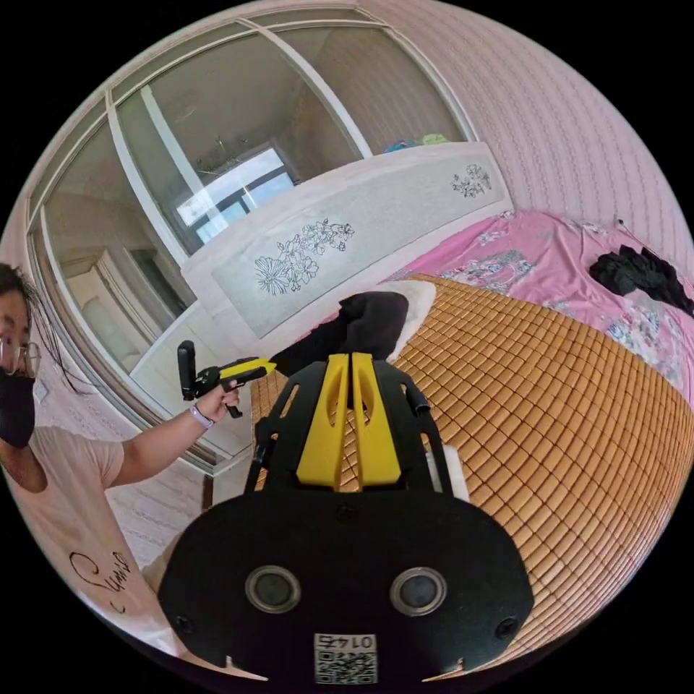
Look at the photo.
Prompt: So how far is point (271,379) from point (395,194)?
A) 218.9 cm
B) 99.7 cm
C) 45.4 cm
D) 480.6 cm
Response: B)

Prompt: Say the depth of point (395,194).
A) 36.4 cm
B) 76.0 cm
Response: B)

Prompt: How far is point (431,260) from me, looking through this camera?
A) 87.6 cm
B) 190.0 cm
C) 412.2 cm
Response: A)

